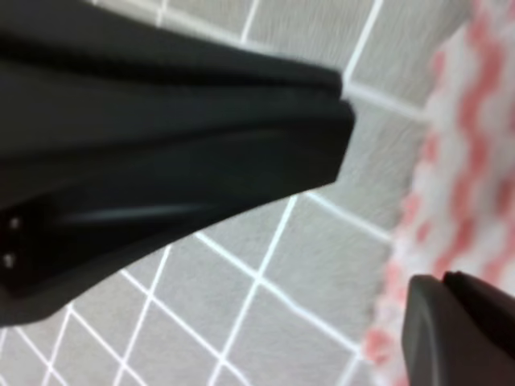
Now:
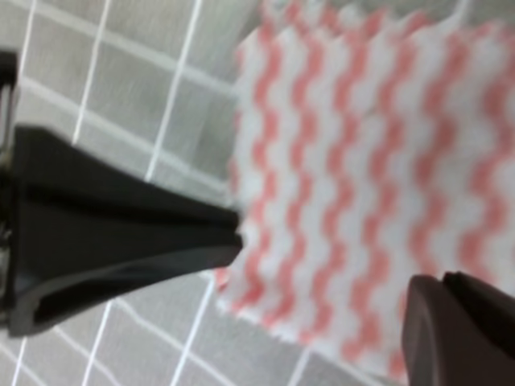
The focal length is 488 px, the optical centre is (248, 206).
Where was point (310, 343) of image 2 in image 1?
out of view
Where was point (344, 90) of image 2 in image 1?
out of view
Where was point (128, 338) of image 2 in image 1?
out of view
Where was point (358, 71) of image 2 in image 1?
out of view
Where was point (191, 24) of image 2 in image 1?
[353, 41]
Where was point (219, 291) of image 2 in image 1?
[372, 367]
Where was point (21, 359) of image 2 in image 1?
out of view
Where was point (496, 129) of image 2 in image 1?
out of view
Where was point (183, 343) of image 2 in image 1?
out of view
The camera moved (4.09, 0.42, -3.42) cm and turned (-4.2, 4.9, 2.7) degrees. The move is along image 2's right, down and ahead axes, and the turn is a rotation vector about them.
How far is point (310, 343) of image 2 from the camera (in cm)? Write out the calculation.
Same point in image 1: out of view, so can't triangulate
Estimated depth ≈ 18.6 cm
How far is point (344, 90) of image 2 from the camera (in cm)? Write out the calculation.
Same point in image 1: out of view, so can't triangulate
Estimated depth ≈ 16.8 cm
